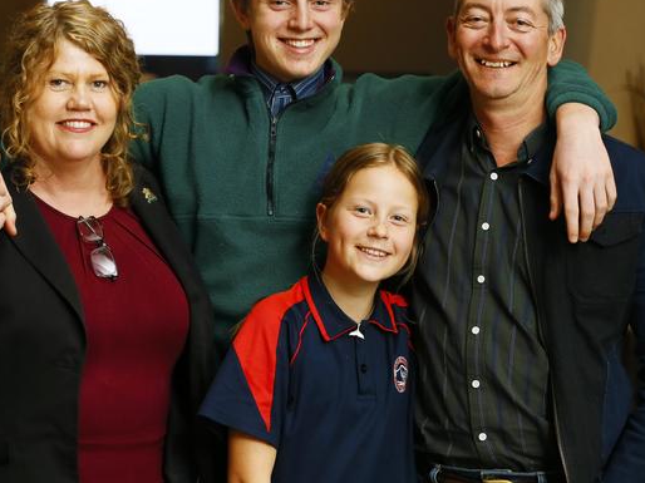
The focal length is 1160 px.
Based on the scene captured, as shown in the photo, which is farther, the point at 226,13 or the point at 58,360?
the point at 226,13

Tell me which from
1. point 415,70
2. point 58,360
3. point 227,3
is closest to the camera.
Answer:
point 58,360

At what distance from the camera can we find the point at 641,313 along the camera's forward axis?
2.21 meters

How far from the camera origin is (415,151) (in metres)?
2.43

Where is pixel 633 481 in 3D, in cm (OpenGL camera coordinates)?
(58, -45, -217)

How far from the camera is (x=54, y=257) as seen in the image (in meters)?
2.09

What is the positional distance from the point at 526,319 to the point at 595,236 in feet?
0.65

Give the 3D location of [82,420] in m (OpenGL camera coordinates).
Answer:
(-0.44, -0.33, -2.12)

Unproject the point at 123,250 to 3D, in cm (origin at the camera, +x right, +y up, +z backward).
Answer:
(-38, -2, -223)

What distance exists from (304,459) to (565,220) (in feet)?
2.16

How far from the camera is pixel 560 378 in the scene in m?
2.14

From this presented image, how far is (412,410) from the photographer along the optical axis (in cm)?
226

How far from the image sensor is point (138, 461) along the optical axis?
219 cm

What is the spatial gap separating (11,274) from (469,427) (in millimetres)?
887

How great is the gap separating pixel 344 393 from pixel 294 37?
0.75 m

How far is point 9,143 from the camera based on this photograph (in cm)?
220

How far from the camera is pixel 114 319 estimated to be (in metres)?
2.13

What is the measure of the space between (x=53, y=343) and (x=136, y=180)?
46cm

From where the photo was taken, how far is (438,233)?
2262mm

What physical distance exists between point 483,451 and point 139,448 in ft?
2.13

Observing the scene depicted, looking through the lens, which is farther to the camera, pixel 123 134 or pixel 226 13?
pixel 226 13

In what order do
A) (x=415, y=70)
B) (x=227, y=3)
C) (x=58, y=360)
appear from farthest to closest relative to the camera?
(x=415, y=70)
(x=227, y=3)
(x=58, y=360)

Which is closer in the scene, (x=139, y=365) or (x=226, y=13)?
(x=139, y=365)
